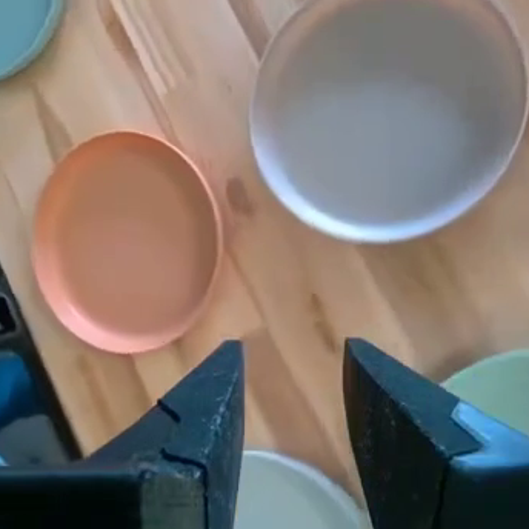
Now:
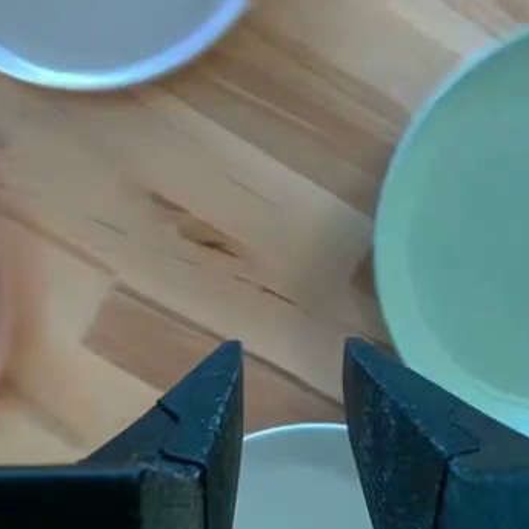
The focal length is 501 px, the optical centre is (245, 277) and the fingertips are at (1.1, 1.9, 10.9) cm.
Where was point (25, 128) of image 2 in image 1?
[267, 217]
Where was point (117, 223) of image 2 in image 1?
[284, 297]
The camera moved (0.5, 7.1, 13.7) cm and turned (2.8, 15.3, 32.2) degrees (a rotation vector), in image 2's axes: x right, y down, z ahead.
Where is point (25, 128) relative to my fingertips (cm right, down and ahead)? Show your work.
Match in image 1: (267, 217)
Lens distortion: small
Without the rotation = (267, 217) rotated by (-2.8, -15.3, -32.2) degrees = (109, 274)
Disparity in y = 274 − 128 = 146 px
Pixels from centre = 274 − 277 = -3 px
Depth = (focal length × move down − pixels from centre × move ahead) / disparity = (501 × 7.1 − (-3) × 13.7) / 146 = (3557.1 − (-41.1)) / 146 = 3598.2 / 146 = 24.6 cm
Right of the camera ≈ -11.0 cm
Down from the camera ≈ -7.4 cm
From the fingertips = (right, down, depth) − fingertips = (-11.0, -7.4, 24.6) − (1.1, 1.9, 10.9) = (-12.1, -9.3, 13.7) cm
Between the fingers? no
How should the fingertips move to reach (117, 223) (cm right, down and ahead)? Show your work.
Match in image 1: (284, 297)
Lens distortion: small
Without the rotation = (284, 297) rotated by (-2.8, -15.3, -32.2) degrees = (168, 334)
Disparity in y = 334 − 223 = 111 px
Pixels from centre = 334 − 277 = 57 px
Depth = (focal length × move down − pixels from centre × move ahead) / disparity = (501 × 7.1 − 57 × 13.7) / 111 = (3557.1 − 780.9) / 111 = 2776.2 / 111 = 25.0 cm
Right of the camera = (x − centre x) × depth / focal length = (117 − 245) × 25.0 / 501 = -6.4 cm
Down from the camera = (y − centre y) × depth / focal length = (223 − 277) × 25.0 / 501 = -2.7 cm
From the fingertips = (right, down, depth) − fingertips = (-6.4, -2.7, 25.0) − (1.1, 1.9, 10.9) = (-7.5, -4.6, 14.1) cm
Between the fingers? no
